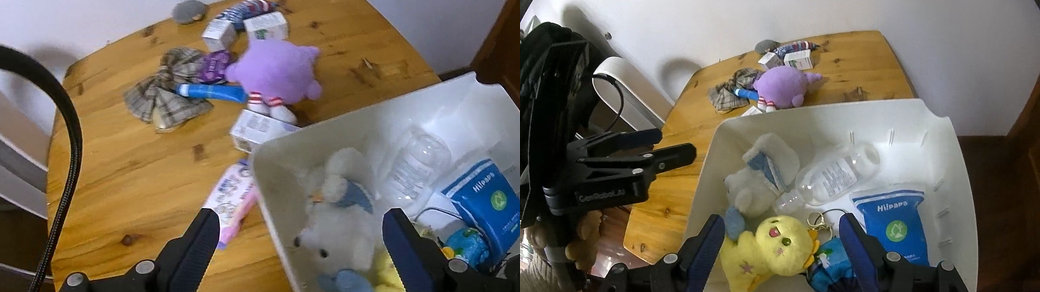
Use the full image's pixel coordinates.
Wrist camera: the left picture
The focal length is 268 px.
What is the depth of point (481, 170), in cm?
27.6
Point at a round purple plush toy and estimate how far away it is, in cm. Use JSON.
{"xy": [274, 68], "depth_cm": 31.1}
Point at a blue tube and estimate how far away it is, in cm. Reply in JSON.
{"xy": [211, 91], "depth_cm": 34.9}
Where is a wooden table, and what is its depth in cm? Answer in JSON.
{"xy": [133, 182], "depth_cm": 30.6}
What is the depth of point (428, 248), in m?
0.08
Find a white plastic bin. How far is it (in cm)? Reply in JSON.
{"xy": [501, 122], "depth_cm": 27.0}
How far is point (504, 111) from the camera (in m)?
0.27
